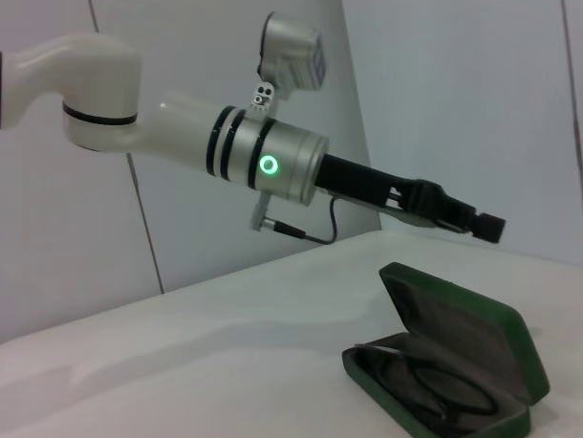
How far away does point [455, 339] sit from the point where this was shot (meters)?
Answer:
0.429 meters.
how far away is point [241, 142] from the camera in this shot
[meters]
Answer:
0.433 meters.
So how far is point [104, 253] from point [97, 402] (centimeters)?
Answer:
30.1 centimeters.
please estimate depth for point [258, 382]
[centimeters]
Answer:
51.6 centimeters.
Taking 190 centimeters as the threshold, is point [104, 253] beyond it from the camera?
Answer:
No.
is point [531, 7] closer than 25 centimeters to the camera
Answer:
No.
